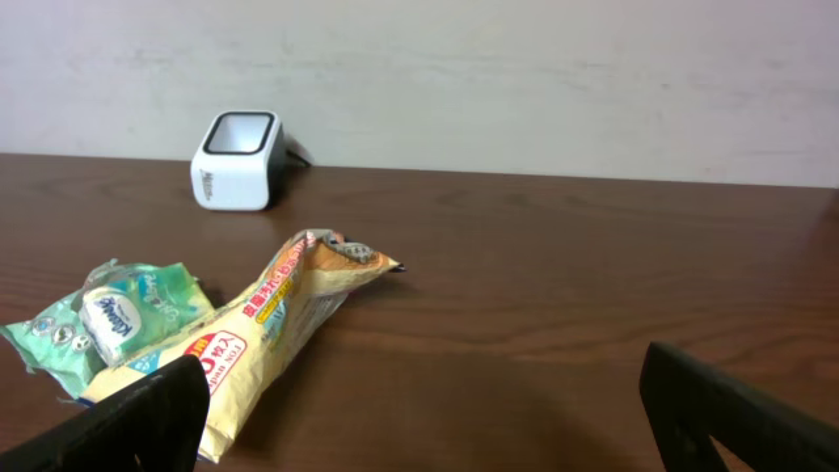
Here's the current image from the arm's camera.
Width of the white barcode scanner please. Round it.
4 in
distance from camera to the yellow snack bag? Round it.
9 in
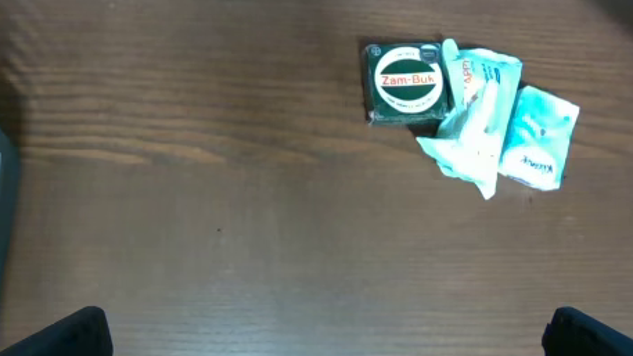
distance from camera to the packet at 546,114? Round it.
14 in
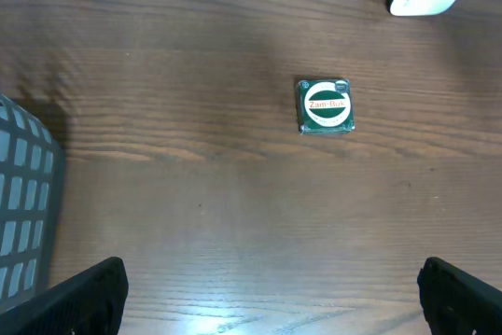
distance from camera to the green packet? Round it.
14 in
